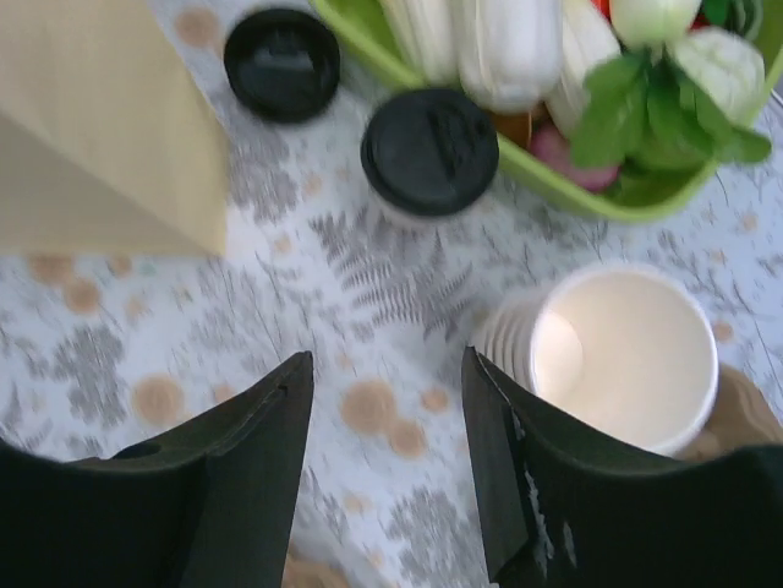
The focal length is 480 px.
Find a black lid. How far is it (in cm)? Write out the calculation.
Position in the image: (282, 55)
Edge pixels: (225, 65), (339, 65)
Apparent size = 339 - 225 = 114 px
Real size: about 9.3 cm
Depth = focal length * real size / apparent size = 480 * 9.3 / 114 = 39.2 cm
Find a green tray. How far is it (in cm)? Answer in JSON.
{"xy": [371, 45], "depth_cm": 34.8}
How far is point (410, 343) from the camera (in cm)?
40.8
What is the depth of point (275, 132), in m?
0.42
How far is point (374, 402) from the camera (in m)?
0.40
